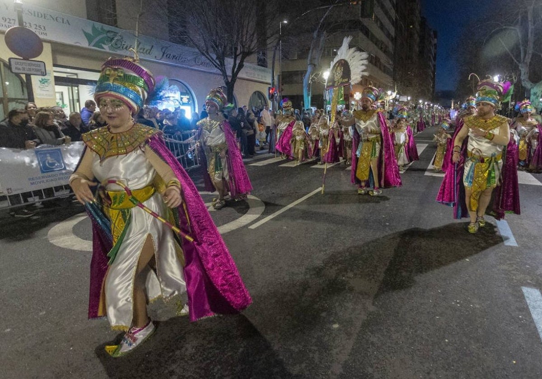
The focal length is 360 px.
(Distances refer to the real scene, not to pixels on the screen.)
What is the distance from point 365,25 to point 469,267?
54.6 m

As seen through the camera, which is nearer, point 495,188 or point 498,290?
point 498,290

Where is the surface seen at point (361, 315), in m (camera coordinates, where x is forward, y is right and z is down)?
(3.03, 0.77, 1.07)

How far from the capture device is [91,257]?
4.45 m

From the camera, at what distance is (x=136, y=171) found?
2.47 m

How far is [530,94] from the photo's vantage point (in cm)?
2286

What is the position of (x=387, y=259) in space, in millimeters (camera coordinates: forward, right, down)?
(4184, 1368, 823)

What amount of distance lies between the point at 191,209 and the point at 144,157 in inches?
19.8

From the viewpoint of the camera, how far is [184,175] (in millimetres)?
2758

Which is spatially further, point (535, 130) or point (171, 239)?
point (535, 130)

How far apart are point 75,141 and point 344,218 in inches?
248

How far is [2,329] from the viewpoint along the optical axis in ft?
9.52

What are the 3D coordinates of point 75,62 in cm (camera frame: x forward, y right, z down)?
(1384, -759, -493)

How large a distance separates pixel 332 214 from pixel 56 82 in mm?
12544

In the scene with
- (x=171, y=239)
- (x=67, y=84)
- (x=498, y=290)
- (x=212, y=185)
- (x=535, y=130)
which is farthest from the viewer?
(x=67, y=84)

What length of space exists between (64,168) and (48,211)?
1143mm

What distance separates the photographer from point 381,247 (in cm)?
456

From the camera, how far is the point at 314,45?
88.2ft

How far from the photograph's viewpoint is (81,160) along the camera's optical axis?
2502 mm

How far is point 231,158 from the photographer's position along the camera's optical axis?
22.2ft

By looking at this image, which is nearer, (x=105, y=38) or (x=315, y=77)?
(x=105, y=38)

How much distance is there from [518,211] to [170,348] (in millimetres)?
5137

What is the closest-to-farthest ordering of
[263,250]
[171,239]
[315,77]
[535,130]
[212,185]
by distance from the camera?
[171,239] → [263,250] → [212,185] → [535,130] → [315,77]
